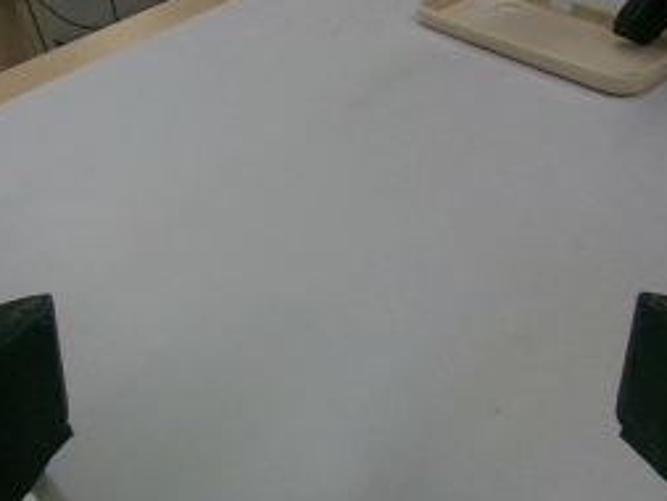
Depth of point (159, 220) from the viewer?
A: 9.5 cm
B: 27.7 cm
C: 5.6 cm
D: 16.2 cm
B
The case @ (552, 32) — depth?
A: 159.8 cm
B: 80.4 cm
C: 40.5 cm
C
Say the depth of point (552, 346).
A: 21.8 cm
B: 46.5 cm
A
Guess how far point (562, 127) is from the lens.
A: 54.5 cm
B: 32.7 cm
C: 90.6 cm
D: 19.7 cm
B
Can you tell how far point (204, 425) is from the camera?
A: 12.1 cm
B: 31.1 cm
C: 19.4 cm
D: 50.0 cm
C
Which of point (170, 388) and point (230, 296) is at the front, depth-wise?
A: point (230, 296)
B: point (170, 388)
B
